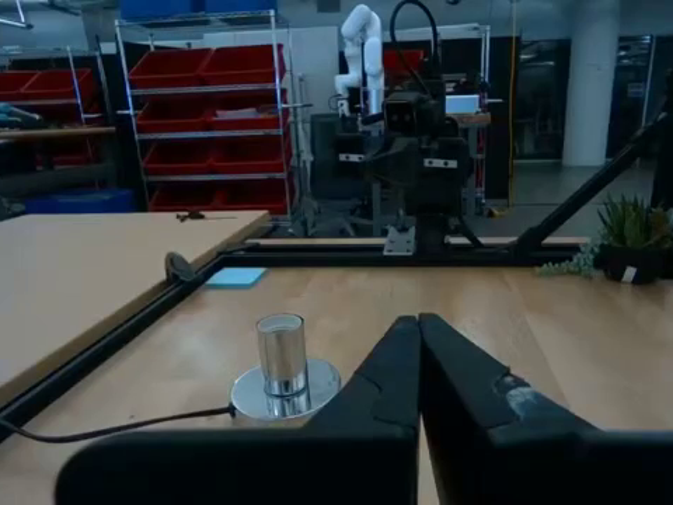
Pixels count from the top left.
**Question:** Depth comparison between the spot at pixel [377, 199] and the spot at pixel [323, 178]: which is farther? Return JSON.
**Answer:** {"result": "spot at pixel [323, 178]"}

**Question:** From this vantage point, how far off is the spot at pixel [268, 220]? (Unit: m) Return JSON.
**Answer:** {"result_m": 1.20}

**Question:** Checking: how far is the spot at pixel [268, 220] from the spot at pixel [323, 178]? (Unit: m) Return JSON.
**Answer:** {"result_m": 2.65}

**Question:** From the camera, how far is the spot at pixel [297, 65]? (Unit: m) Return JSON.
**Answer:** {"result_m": 3.72}

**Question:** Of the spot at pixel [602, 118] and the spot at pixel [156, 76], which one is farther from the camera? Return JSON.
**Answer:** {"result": "spot at pixel [602, 118]"}

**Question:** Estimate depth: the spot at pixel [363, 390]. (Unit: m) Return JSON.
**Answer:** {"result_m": 0.07}

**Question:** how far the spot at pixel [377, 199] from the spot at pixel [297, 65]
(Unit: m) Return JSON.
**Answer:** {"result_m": 1.53}

